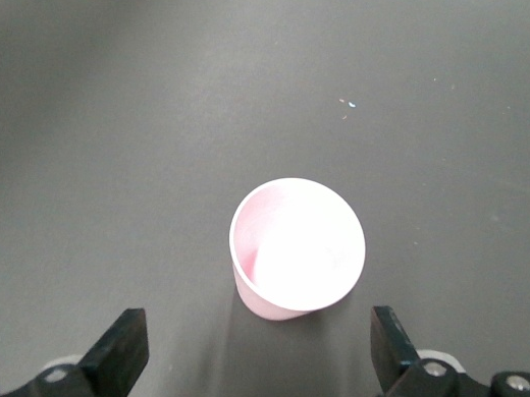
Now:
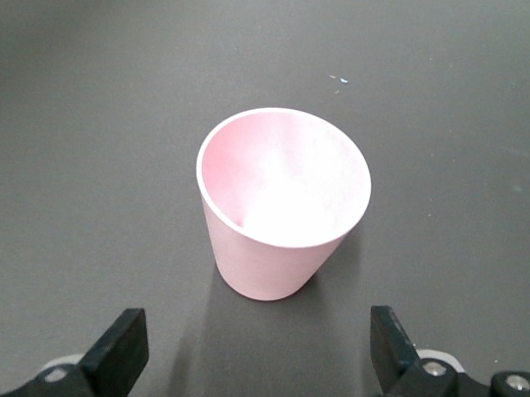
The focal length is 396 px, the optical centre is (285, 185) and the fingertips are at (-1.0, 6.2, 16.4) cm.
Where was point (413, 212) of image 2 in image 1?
[402, 240]
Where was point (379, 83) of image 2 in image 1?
[384, 108]
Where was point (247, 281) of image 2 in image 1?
[259, 309]
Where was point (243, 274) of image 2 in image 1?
[256, 305]
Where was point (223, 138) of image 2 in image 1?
[250, 204]
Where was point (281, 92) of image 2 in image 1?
[295, 117]
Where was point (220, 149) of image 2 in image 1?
[247, 211]
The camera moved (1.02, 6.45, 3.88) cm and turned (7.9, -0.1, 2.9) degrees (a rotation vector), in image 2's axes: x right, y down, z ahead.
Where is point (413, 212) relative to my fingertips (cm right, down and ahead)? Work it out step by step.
In image 1: (402, 240)
Lens distortion: small
With the camera's turn undone = (402, 240) rotated by (-7.9, 0.1, -2.9) degrees = (410, 291)
Parallax in y = 291 - 212 = 79 px
Pixels from centre = 291 - 185 = 106 px
Depth = (focal length * move down - pixels from centre * move ahead) / parallax = (396 * 6.45 - 106 * 3.88) / 79 = (2554.2 - 411.28) / 79 = 2142.92 / 79 = 27.1 cm
Right of the camera = (x - centre x) * depth / focal length = (413 - 285) * 27.1 / 396 = 8.8 cm
Down from the camera = (y - centre y) * depth / focal length = (212 - 185) * 27.1 / 396 = 1.8 cm
From the fingertips = (right, down, depth) - fingertips = (8.8, 1.8, 27.1) - (-1.0, 6.2, 16.4) = (9.8, -4.4, 10.7) cm
Between the fingers? no
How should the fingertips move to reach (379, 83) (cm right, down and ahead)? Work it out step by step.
In image 1: (384, 108)
Lens distortion: small
With the camera's turn undone = (384, 108) rotated by (-7.9, 0.1, -2.9) degrees = (380, 159)
Parallax in y = 159 - 83 = 76 px
Pixels from centre = 159 - 185 = -26 px
Depth = (focal length * move down - pixels from centre * move ahead) / parallax = (396 * 6.45 - (-26) * 3.88) / 76 = (2554.2 - (-100.88)) / 76 = 2655.08 / 76 = 34.9 cm
Right of the camera = (x - centre x) * depth / focal length = (379 - 285) * 34.9 / 396 = 8.3 cm
Down from the camera = (y - centre y) * depth / focal length = (83 - 185) * 34.9 / 396 = -9.0 cm
From the fingertips = (right, down, depth) - fingertips = (8.3, -9.0, 34.9) - (-1.0, 6.2, 16.4) = (9.3, -15.2, 18.5) cm
Between the fingers? no
